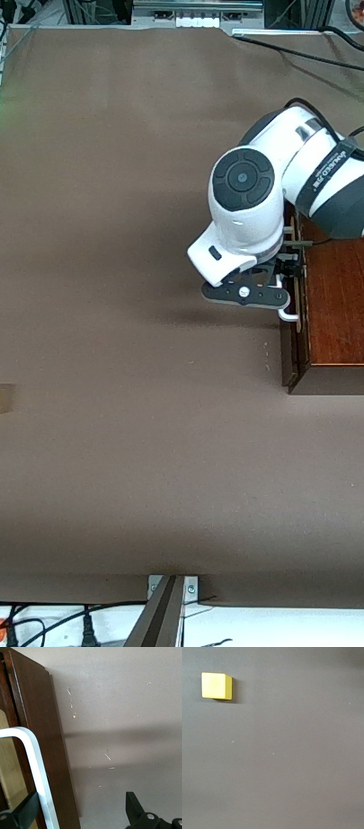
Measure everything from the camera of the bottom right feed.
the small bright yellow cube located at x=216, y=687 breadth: 6.3 centimeters
